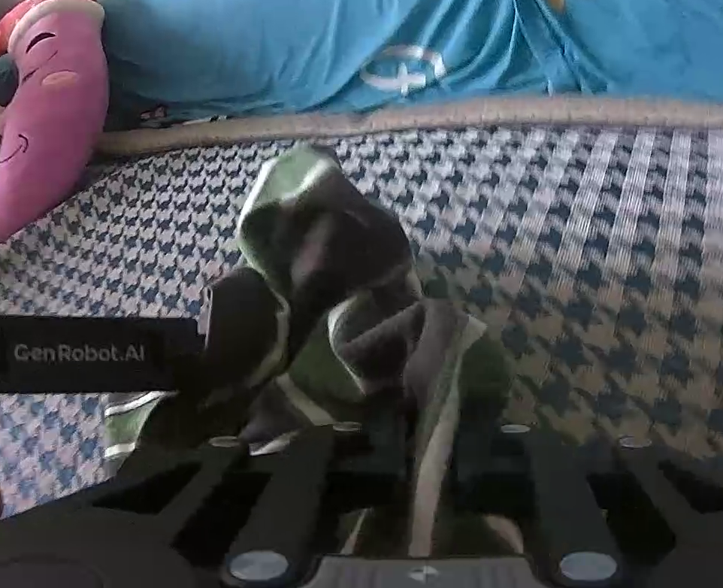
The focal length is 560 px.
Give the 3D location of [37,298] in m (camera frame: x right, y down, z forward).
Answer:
(-0.269, 0.006, 0.413)

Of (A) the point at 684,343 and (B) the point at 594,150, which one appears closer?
(A) the point at 684,343

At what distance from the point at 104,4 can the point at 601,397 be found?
0.648m

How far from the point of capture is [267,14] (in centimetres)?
44.8

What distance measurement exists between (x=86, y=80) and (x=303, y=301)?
0.464 metres

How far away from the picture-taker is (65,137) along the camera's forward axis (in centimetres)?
47.3

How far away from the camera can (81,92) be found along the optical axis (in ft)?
1.571

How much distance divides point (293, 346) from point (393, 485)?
0.246ft

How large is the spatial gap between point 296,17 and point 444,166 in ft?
0.675

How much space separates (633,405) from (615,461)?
0.447 feet

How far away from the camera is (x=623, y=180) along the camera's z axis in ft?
0.934

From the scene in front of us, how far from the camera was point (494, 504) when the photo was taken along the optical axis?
0.086 metres

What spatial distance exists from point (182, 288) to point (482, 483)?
0.300 meters

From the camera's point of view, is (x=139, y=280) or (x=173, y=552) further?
(x=139, y=280)

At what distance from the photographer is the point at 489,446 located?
9.4 centimetres

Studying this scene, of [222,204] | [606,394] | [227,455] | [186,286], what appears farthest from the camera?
[222,204]

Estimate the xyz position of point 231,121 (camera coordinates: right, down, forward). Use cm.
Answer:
(-12.3, -15.8, 49.9)

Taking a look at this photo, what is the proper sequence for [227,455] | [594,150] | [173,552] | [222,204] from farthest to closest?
[222,204] > [594,150] > [227,455] > [173,552]

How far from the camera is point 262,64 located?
0.475m

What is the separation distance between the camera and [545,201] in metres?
0.294

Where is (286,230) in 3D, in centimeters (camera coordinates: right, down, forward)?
(-2.2, -1.9, 16.6)

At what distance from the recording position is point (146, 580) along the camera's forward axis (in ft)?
0.177

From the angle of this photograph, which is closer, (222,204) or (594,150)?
(594,150)
